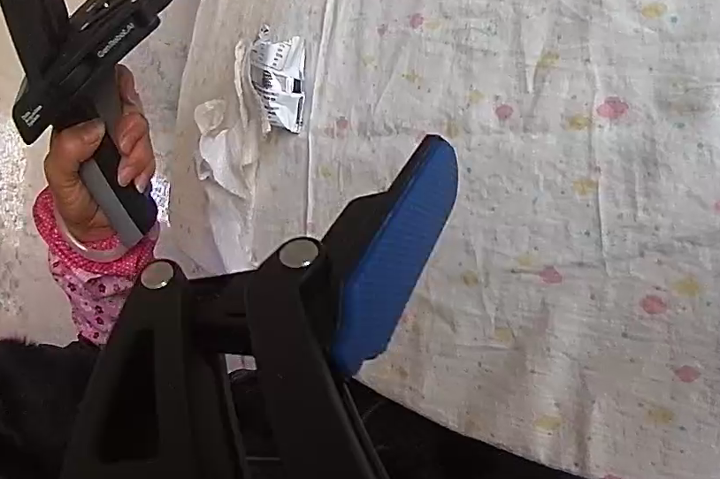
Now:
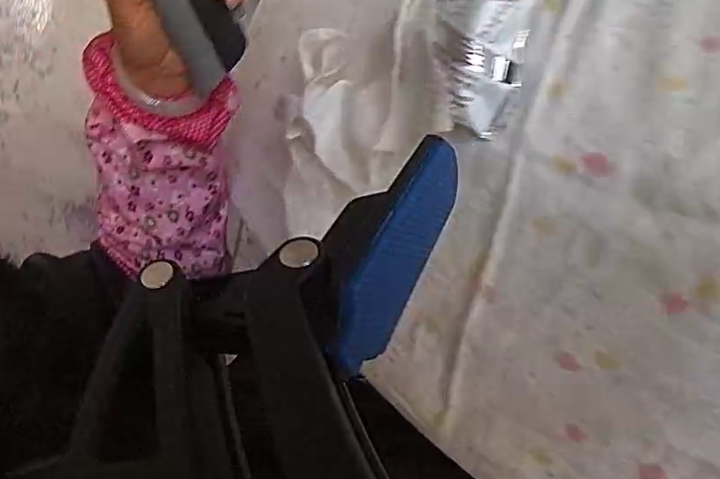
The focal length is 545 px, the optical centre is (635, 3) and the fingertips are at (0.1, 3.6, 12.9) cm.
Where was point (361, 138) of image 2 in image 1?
[235, 160]
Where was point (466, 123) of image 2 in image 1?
[279, 124]
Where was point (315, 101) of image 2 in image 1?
[208, 146]
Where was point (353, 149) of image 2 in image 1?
[234, 170]
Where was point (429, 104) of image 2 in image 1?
[259, 120]
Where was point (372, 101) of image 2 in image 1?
[237, 134]
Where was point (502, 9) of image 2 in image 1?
[281, 47]
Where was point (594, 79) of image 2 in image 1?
[336, 74]
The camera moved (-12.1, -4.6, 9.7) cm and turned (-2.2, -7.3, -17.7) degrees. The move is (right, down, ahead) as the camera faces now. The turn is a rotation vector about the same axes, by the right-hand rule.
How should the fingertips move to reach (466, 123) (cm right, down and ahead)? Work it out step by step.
Match in image 1: (279, 124)
Lens distortion: significant, but it mostly cancels in the depth
Corrected for the turn = (279, 124) rotated by (2.2, 7.3, 17.7) degrees = (356, 0)
Disparity in y = 0 - 123 = -123 px
Pixels from centre = 0 - 3 = -3 px
Depth = (focal length * move down - pixels from centre * move ahead) / disparity = (545 * (-4.6) - (-3) * 9.7) / (-123) = (-2507 - (-29.1)) / (-123) = -2477.9 / (-123) = 20.1 cm
Right of the camera ≈ -6.6 cm
Down from the camera ≈ 4.7 cm
Offset = (right, down, depth) - fingertips = (-6.6, 4.7, 20.1) - (0.1, 3.6, 12.9) = (-6.7, 1.1, 7.2) cm
Would the fingertips close on that exact spot? no
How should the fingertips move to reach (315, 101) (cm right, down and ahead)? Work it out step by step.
Match in image 1: (208, 146)
Lens distortion: too large to triangulate
Depth by eye ≈ 21.7 cm
Right of the camera ≈ -14.8 cm
Down from the camera ≈ 4.5 cm
Offset = (right, down, depth) - fingertips = (-14.8, 4.5, 21.7) - (0.1, 3.6, 12.9) = (-14.9, 0.9, 8.8) cm
Would the fingertips close on that exact spot? no
